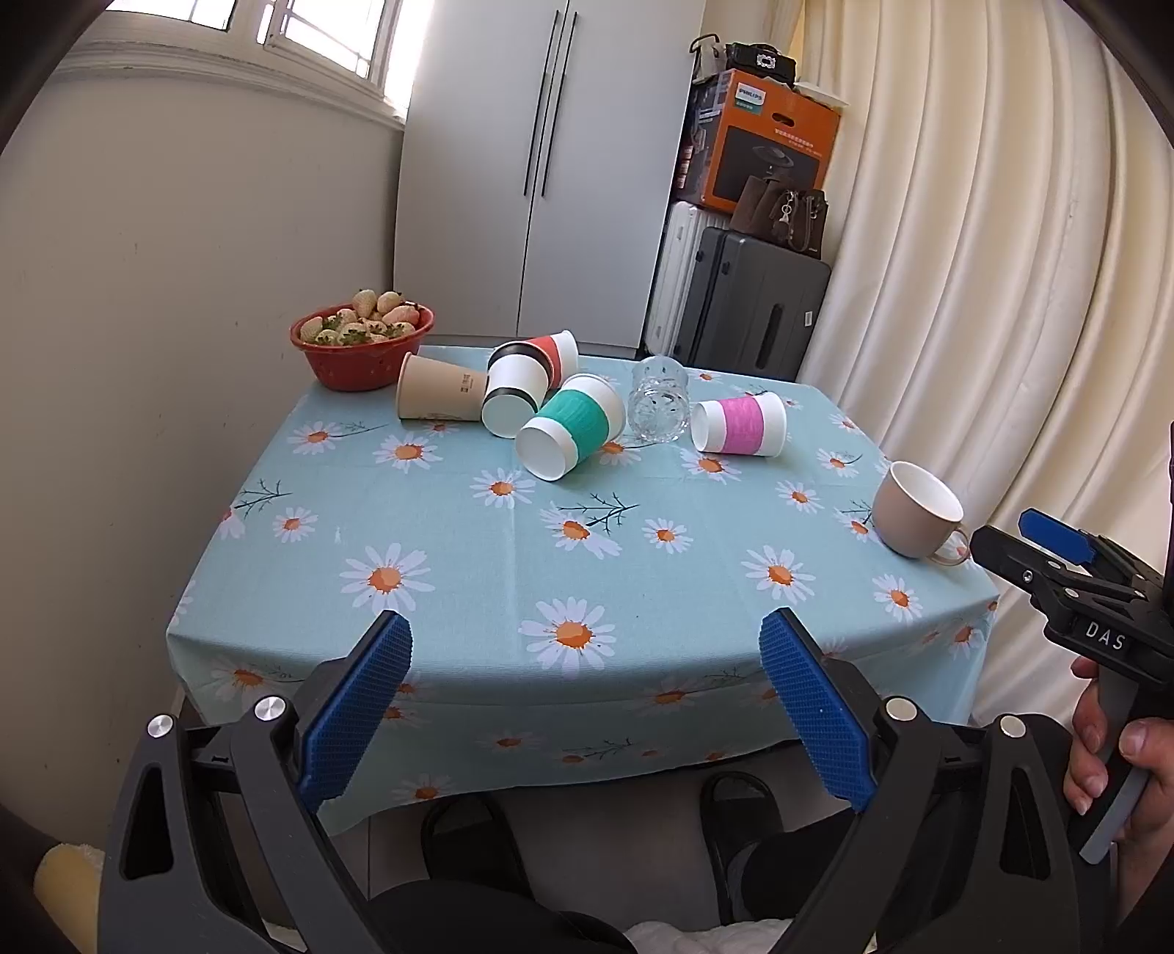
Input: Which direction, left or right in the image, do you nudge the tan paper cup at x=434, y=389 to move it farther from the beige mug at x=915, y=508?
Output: Left.
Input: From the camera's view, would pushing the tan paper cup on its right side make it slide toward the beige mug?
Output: No.
